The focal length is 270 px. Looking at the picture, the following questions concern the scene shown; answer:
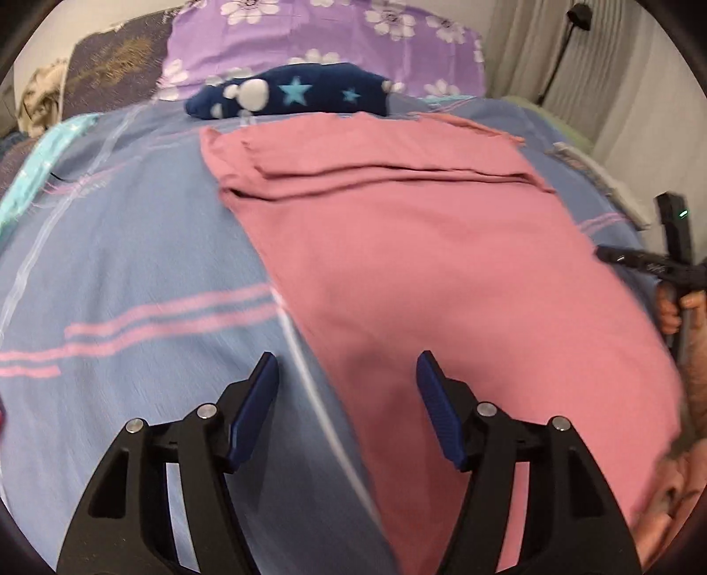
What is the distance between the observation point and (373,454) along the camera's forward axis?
95 millimetres

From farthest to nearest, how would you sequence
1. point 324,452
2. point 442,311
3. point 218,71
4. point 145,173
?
point 218,71 > point 145,173 > point 442,311 > point 324,452

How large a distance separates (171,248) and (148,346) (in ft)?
0.23

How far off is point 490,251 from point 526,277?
34 millimetres

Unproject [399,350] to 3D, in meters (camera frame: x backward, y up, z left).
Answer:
(-0.123, -0.029, -0.022)

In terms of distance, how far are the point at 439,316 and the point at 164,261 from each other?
0.545ft

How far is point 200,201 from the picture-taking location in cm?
17.8

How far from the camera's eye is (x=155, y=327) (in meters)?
0.11

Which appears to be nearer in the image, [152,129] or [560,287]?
[560,287]

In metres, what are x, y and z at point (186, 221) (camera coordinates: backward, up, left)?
(-0.164, 0.047, 0.117)

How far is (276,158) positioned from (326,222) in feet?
0.34

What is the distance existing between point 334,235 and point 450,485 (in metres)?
0.15

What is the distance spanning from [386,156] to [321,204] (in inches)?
4.46

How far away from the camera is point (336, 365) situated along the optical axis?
0.12 meters

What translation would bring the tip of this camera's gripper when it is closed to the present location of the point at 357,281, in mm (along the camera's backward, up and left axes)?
(-13, 38, -3)

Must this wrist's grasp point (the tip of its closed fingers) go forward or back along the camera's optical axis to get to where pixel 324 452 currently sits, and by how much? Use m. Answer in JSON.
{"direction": "back", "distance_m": 0.037}

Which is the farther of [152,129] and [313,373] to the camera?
[152,129]

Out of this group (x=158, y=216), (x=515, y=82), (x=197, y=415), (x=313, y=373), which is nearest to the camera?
(x=197, y=415)

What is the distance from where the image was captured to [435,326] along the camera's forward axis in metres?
0.13

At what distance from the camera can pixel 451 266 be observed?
15.9cm

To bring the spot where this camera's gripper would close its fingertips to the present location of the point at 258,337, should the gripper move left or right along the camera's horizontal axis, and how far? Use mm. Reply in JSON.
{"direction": "left", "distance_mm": 44}

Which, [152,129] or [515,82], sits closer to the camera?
[152,129]

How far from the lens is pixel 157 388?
0.10m

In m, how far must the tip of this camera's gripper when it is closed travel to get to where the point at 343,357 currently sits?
0.01

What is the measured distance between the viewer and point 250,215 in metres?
0.16

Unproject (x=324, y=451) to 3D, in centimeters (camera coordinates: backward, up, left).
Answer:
(-9.4, -6.5, 1.1)

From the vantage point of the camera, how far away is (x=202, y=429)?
6.3 centimetres
